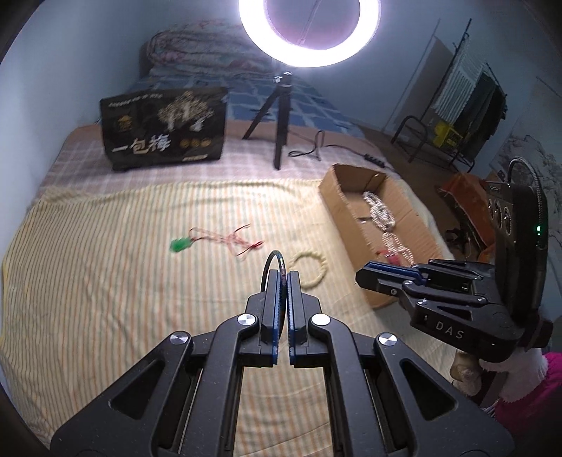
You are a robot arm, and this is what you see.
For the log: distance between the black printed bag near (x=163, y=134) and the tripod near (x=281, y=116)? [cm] Roughly 23.1 centimeters.
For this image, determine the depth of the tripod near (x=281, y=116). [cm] Its depth is about 40.2 centimeters.
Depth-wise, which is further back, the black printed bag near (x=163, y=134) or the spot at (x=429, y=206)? The spot at (x=429, y=206), it's more distant.
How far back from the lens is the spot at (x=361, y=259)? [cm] Roughly 29.9 centimeters from the viewpoint.
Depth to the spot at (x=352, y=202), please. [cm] Looks like 42.5 centimeters.
